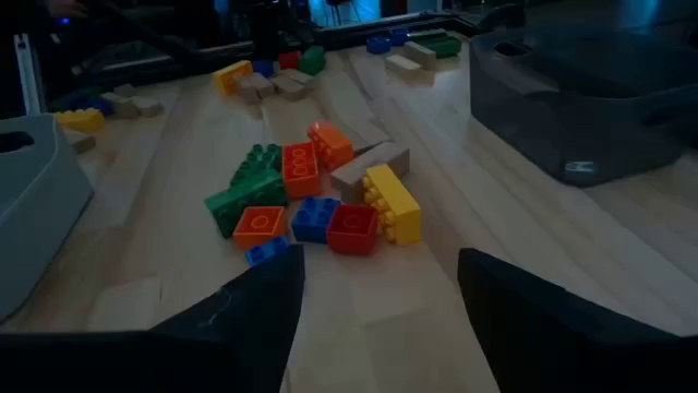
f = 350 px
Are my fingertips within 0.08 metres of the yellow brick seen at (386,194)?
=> nope
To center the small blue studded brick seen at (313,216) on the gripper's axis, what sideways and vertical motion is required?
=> left: 0.041 metres / down: 0.054 metres
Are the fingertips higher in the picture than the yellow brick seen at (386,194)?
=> nope
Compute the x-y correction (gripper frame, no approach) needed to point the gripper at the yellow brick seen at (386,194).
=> right: 0.015 metres / down: 0.036 metres
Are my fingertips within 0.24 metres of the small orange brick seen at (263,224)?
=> yep
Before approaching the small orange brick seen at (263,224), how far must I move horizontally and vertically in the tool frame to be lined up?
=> left: 0.080 metres / down: 0.059 metres
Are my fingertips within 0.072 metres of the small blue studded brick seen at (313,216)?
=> nope
